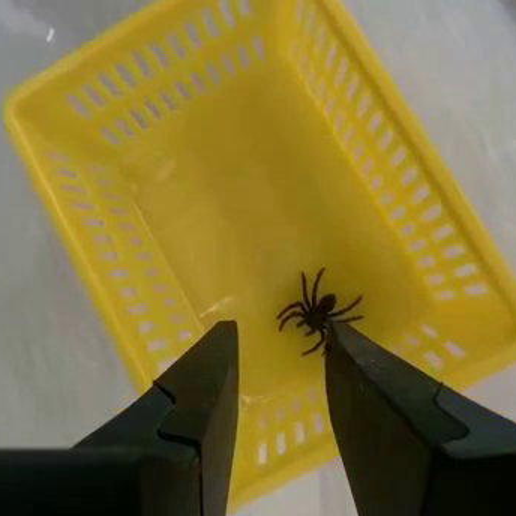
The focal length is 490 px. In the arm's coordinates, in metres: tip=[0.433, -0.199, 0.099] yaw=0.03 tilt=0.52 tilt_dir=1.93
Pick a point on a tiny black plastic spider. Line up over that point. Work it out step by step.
Tiny black plastic spider: pixel (314, 309)
Spot straight below the gripper: (314, 342)
Offset right in the picture: about 0.000 m
Offset up in the picture: about 0.013 m
Picture right, in the arm's axes = (cos(yaw), sin(yaw)) = (cos(0.03), sin(0.03)) = (1.000, 0.030)
Picture up, in the arm's axes = (-sin(yaw), cos(yaw)) = (-0.030, 1.000)
Move = offset right * picture right + offset up * picture up = 0.000 * (1.000, 0.030) + 0.013 * (-0.030, 1.000) = (0.000, 0.013) m
New position = tip + move = (0.433, -0.199) + (0.000, 0.013) = (0.433, -0.186) m
Distance to move = sqrt(0.000^2 + 0.013^2) = 0.013 m
Already lined up (within 0.02 m)? 0.013 < 0.02, so yes
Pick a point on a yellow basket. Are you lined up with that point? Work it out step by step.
Yellow basket: pixel (230, 158)
Spot straight below the gripper: (314, 342)
Offset right in the picture: about -0.034 m
Offset up in the picture: about 0.077 m
Picture right, in the arm's axes = (cos(yaw), sin(yaw)) = (cos(0.03), sin(0.03)) = (1.000, 0.030)
Picture up, in the arm's axes = (-sin(yaw), cos(yaw)) = (-0.030, 1.000)
Move = offset right * picture right + offset up * picture up = -0.034 * (1.000, 0.030) + 0.077 * (-0.030, 1.000) = (-0.036, 0.076) m
New position = tip + move = (0.433, -0.199) + (-0.036, 0.076) = (0.397, -0.123) m
Distance to move = sqrt((-0.036)^2 + 0.076^2) = 0.084 m
Lined up (within 0.02 m)? 0.084 >= 0.02, so no
